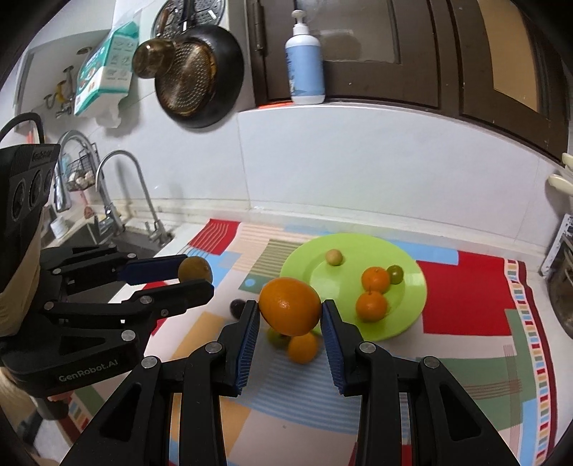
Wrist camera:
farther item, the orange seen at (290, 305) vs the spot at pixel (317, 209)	the spot at pixel (317, 209)
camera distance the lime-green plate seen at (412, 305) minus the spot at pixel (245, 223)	-0.205 meters
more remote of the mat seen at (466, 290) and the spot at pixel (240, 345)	the mat seen at (466, 290)
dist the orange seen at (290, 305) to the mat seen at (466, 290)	0.339 meters
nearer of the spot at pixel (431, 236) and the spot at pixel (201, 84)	the spot at pixel (201, 84)
